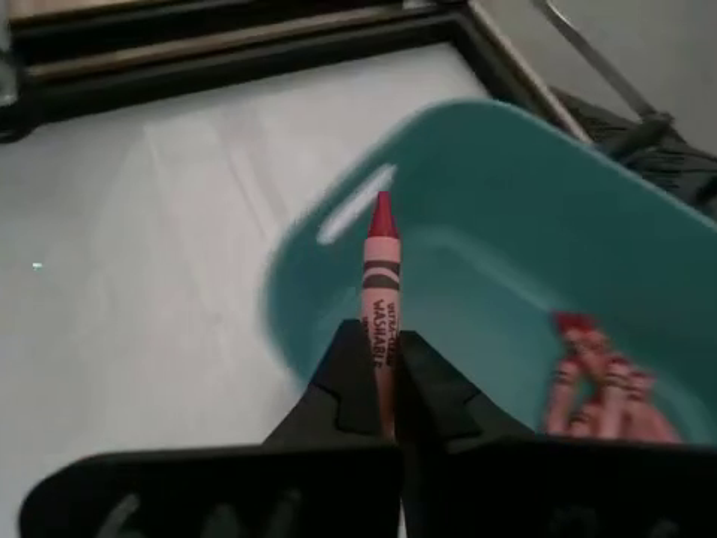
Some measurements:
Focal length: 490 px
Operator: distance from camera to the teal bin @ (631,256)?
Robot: I'd estimate 8.3 in.
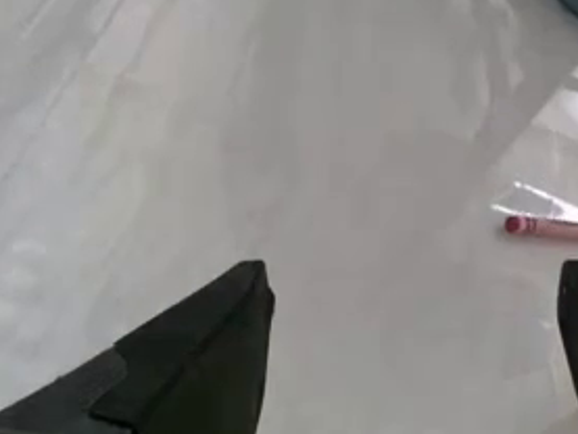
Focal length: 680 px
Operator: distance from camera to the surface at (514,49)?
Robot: I'd estimate 18.9 in.
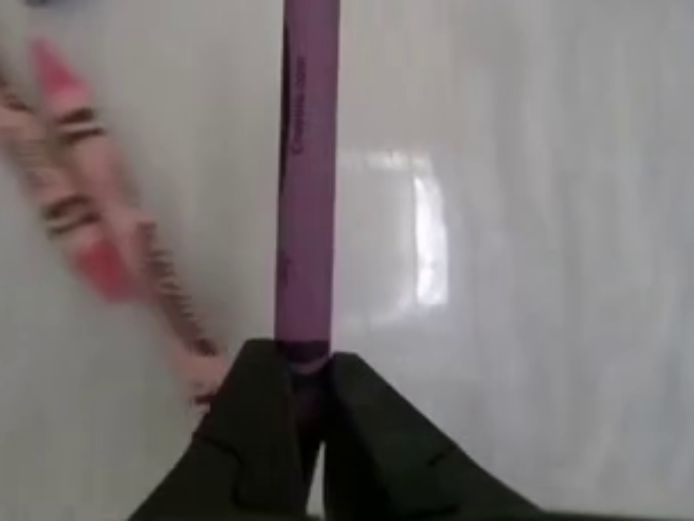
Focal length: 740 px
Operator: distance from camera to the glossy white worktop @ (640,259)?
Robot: I'd estimate 6.6 in.
